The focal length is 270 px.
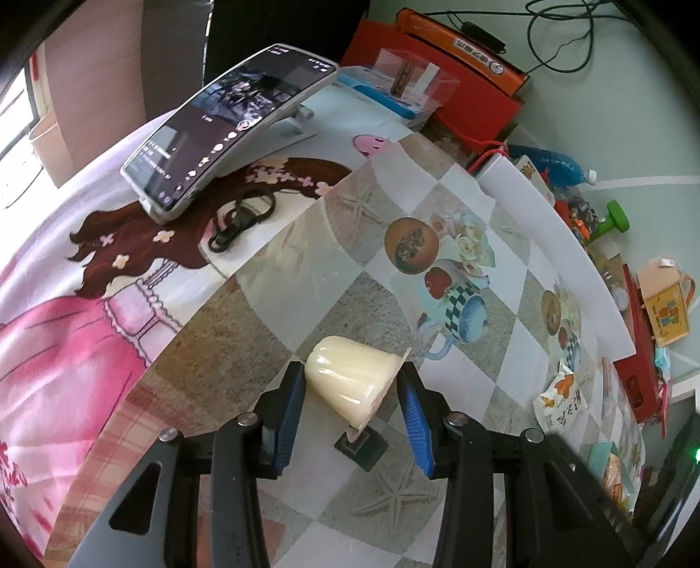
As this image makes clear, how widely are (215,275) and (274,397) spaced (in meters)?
0.073

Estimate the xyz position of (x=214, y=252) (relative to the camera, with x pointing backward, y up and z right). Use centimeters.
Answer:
(-13.0, 2.6, -7.2)

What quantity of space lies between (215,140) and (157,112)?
14.6 cm

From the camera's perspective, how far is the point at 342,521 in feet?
0.334

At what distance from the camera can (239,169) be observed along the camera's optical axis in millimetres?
155

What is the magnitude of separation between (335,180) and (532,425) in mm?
240

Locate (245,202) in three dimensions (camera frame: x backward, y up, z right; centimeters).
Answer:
(-14.6, 6.0, -6.2)

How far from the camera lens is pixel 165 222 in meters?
0.126

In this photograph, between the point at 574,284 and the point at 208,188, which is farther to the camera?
the point at 574,284

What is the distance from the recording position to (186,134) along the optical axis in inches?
4.84

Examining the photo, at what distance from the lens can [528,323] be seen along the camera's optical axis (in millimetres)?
193

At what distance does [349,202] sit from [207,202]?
0.087 m

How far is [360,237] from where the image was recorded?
0.526ft

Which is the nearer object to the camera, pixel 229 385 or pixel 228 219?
pixel 229 385

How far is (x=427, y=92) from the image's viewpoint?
307mm

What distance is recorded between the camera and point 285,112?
0.449ft

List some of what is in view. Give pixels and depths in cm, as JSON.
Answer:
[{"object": "clip", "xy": [241, 221], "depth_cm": 14.0}, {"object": "cream jelly cup", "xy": [350, 381], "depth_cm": 9.8}, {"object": "phone", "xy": [228, 127], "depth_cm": 12.6}, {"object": "table", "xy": [271, 280], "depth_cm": 11.4}]

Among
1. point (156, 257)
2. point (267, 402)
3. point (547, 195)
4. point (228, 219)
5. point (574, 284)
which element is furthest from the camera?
point (547, 195)
